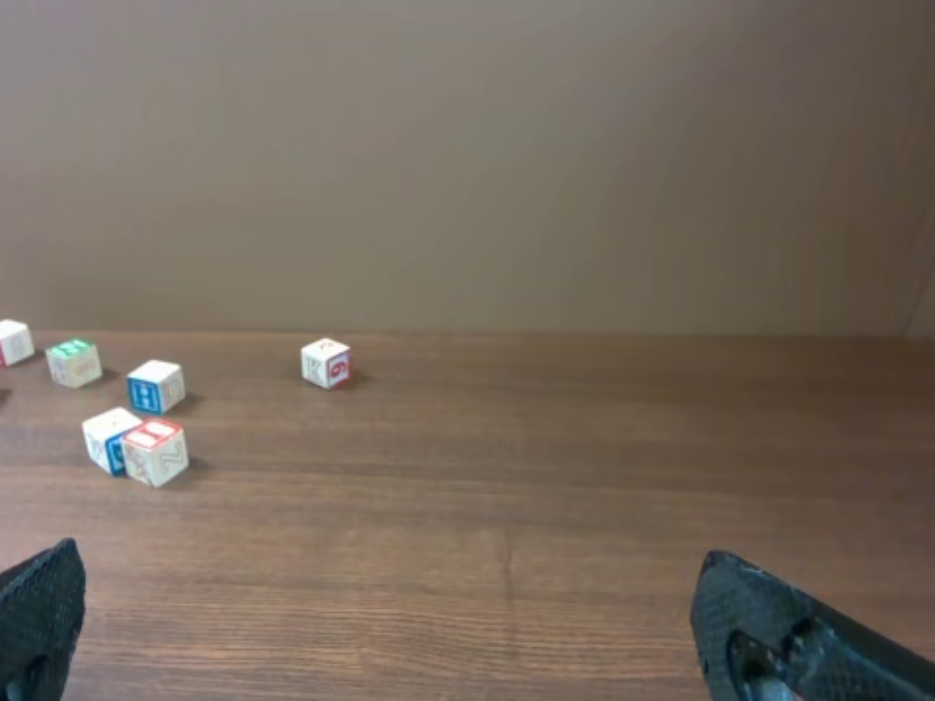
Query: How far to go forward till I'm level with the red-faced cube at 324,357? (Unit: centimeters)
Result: 40.1
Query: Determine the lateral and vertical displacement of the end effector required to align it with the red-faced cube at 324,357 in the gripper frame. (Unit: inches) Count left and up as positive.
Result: 2.2, -6.0
